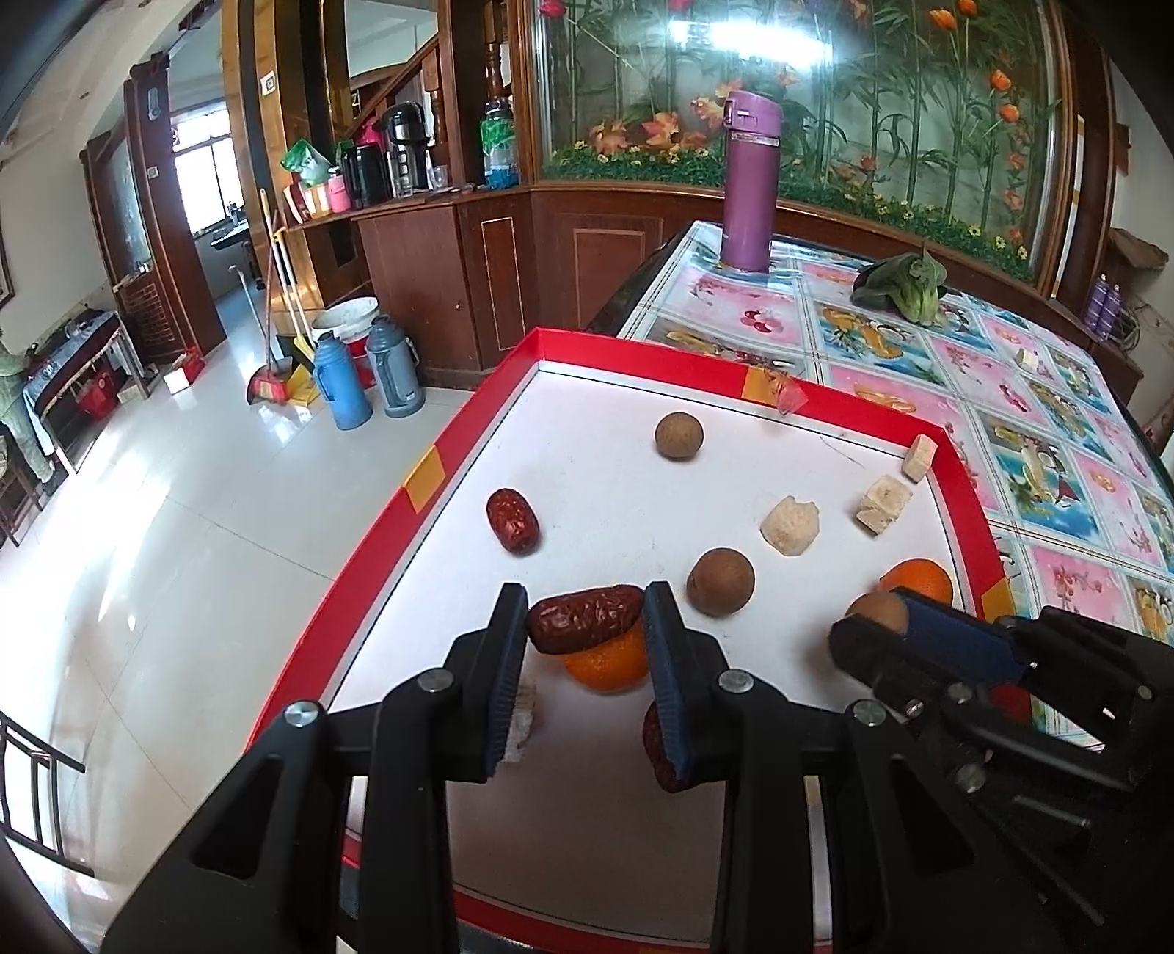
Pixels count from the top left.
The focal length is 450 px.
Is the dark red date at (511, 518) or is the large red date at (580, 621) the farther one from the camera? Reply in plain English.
Between the dark red date at (511, 518) and the large red date at (580, 621), the more distant from the lens is the dark red date.

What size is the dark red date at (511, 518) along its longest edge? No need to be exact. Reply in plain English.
Based on the photo, the length of the dark red date at (511, 518) is estimated at 1 in.

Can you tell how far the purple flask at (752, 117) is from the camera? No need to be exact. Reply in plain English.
The distance from the camera to the purple flask at (752, 117) is 13 in.

